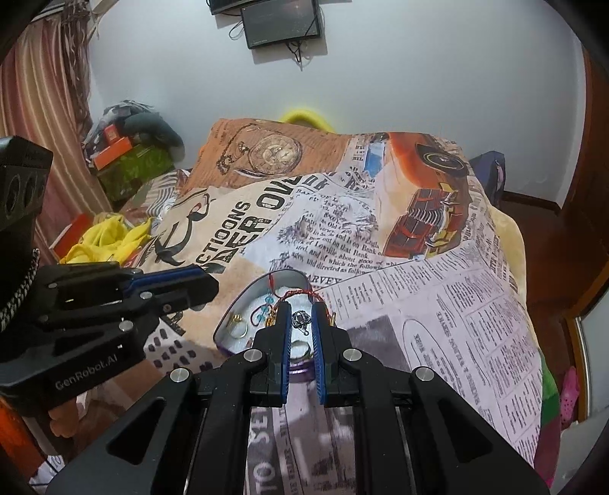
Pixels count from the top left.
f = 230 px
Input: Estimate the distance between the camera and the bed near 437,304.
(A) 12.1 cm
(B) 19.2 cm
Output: (B) 19.2 cm
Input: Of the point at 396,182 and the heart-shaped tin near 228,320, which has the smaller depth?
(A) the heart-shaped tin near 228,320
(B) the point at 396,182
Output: (A) the heart-shaped tin near 228,320
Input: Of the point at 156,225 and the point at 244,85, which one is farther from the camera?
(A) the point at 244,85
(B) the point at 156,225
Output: (A) the point at 244,85
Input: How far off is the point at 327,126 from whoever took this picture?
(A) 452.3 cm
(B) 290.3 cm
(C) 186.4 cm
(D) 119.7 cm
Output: (D) 119.7 cm
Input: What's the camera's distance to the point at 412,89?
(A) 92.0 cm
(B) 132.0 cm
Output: (A) 92.0 cm
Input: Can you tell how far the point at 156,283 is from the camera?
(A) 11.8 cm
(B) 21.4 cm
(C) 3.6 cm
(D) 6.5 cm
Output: (A) 11.8 cm
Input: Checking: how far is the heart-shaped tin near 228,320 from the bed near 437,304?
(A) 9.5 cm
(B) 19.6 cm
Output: (B) 19.6 cm
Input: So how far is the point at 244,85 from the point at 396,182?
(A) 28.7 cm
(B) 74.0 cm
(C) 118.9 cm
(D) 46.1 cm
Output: (C) 118.9 cm
